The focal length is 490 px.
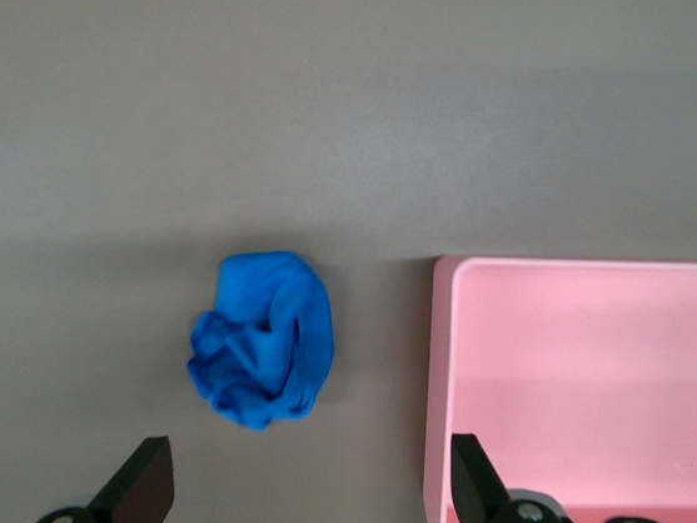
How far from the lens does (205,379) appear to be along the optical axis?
1.248ft

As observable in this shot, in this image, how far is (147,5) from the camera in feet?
1.190

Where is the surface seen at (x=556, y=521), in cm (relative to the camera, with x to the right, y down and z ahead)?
(4.4, 5.5, 10.2)

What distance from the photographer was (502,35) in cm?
37.3

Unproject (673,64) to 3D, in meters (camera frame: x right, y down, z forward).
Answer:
(0.254, -0.154, 0.379)

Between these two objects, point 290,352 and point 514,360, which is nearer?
point 290,352

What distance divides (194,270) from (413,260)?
17.7 centimetres

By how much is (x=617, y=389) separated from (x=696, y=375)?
69 millimetres

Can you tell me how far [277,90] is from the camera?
1.226ft

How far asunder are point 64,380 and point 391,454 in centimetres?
28.4

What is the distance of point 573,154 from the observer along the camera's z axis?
386 millimetres

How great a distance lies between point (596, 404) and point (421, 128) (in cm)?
27.7

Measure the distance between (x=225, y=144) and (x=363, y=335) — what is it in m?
0.189

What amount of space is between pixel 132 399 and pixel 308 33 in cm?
33.0

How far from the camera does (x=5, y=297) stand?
389 millimetres

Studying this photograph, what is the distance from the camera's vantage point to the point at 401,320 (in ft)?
1.311

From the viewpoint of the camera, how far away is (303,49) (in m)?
0.370

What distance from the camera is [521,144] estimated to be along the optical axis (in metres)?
0.384

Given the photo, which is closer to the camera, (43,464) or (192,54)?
(192,54)

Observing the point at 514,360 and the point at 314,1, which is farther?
the point at 514,360

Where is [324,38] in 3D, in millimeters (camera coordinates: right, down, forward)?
(-18, -170, 369)
